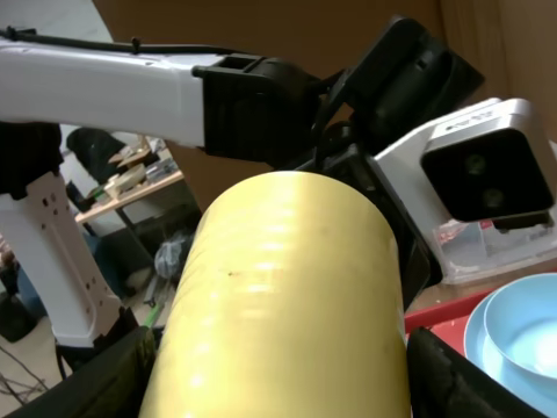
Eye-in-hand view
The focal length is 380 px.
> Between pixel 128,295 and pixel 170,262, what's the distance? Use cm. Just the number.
53.9
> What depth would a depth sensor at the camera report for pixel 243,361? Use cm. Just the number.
7.2
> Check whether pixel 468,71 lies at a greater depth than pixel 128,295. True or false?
False.
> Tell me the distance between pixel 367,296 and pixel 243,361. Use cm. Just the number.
3.4
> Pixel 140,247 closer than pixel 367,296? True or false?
False.
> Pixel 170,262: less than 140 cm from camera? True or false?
False.
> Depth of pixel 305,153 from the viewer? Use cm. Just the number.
23.5
